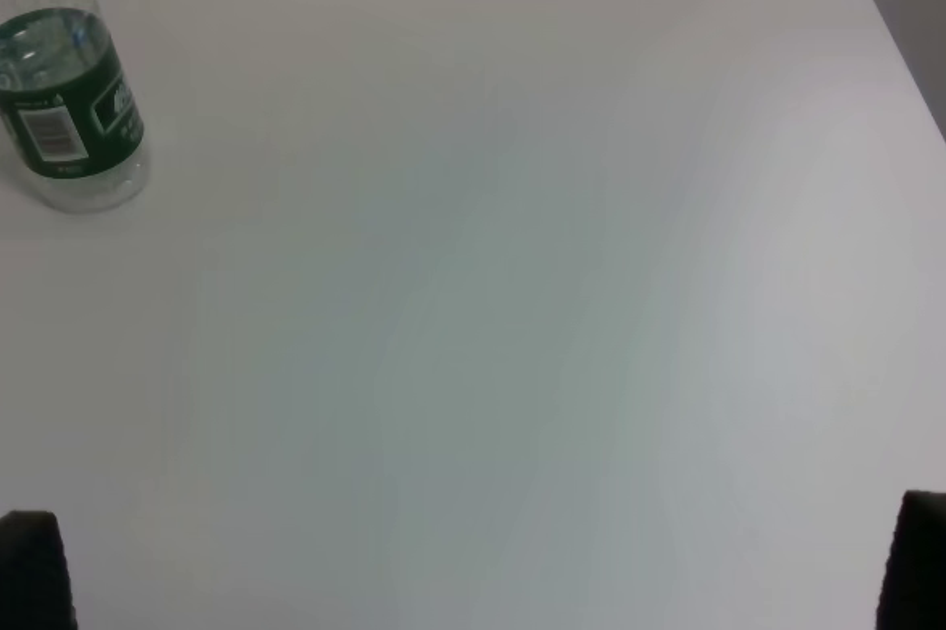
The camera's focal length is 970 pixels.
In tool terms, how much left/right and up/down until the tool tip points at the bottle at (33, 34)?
left 16.9 centimetres; up 4.2 centimetres
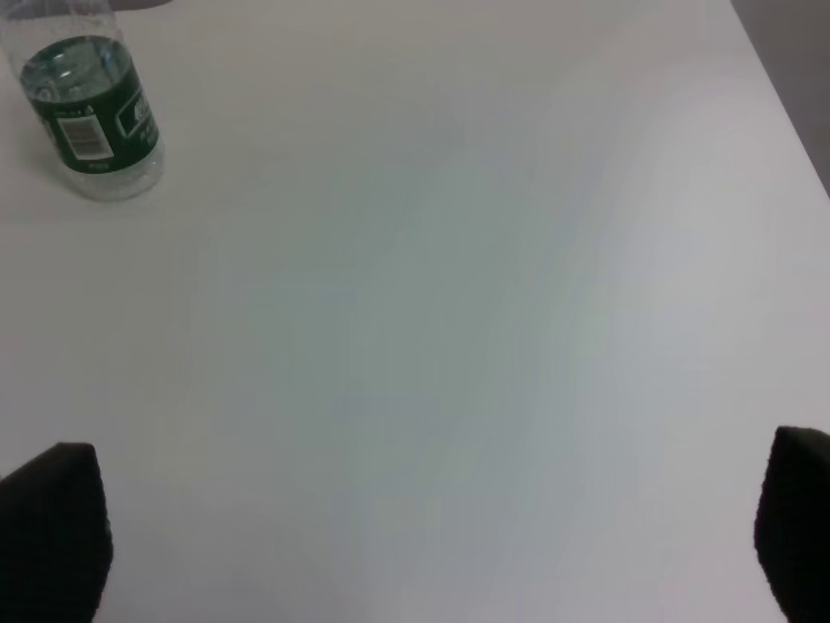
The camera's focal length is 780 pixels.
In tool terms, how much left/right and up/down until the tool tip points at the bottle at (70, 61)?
left 17.2 centimetres; up 4.1 centimetres
